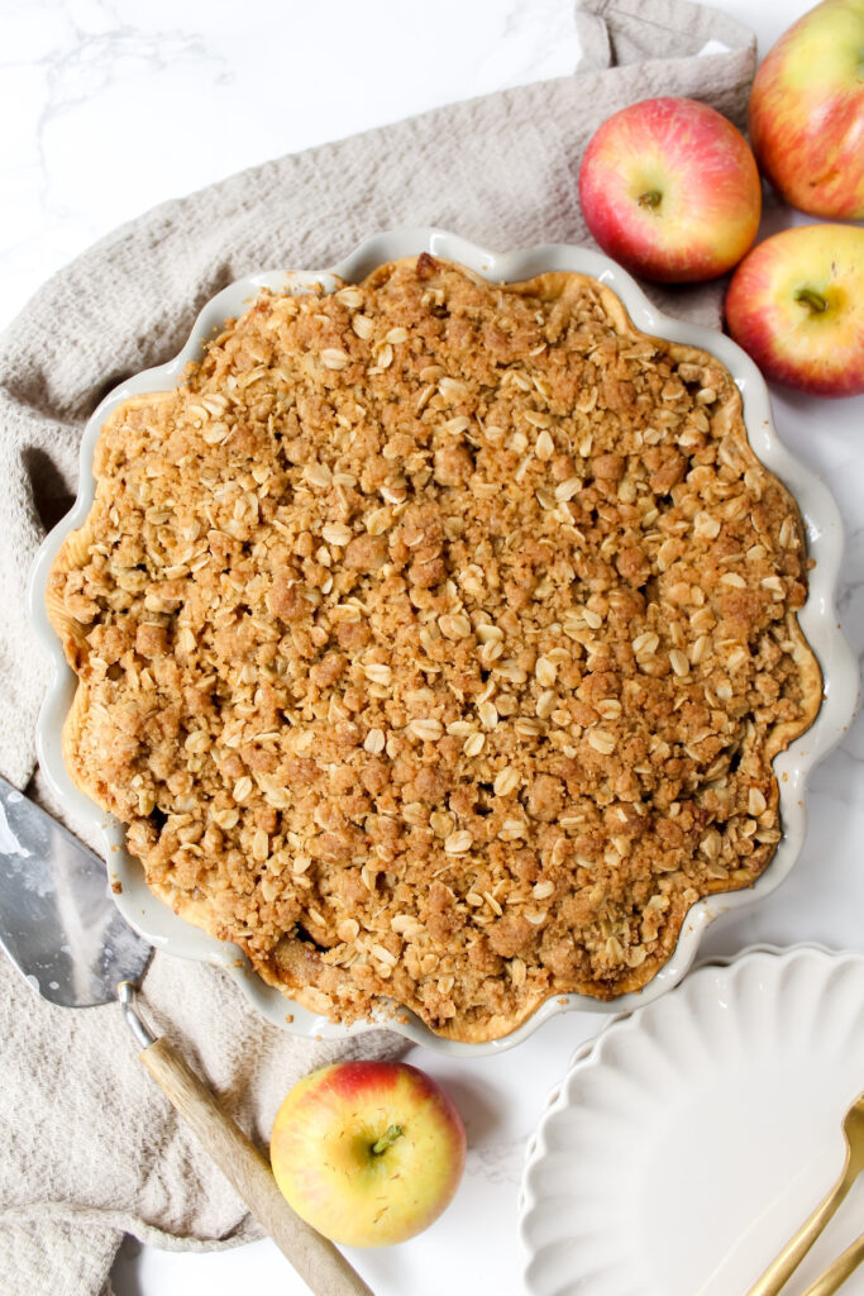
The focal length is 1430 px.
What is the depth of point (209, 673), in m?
0.500
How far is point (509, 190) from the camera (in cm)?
55.8
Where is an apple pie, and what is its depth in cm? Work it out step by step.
Location: (437, 642)
Edge pixels: (301, 299), (580, 991)
Size in the image = sqrt((580 - 301)^2 + (991 - 299)^2) = 746 px
True size ≈ 26.0 cm
Depth = focal length * true size / size in the image = 1430 * 26.0 / 746 = 49.8 cm
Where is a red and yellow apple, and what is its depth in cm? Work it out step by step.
Location: (368, 1152)
Edge pixels: (272, 1139), (464, 1166)
Size in the image = sqrt((464 - 272)^2 + (1166 - 1139)^2) = 194 px
True size ≈ 7.2 cm
Depth = focal length * true size / size in the image = 1430 * 7.2 / 194 = 53.1 cm
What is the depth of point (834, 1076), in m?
0.544
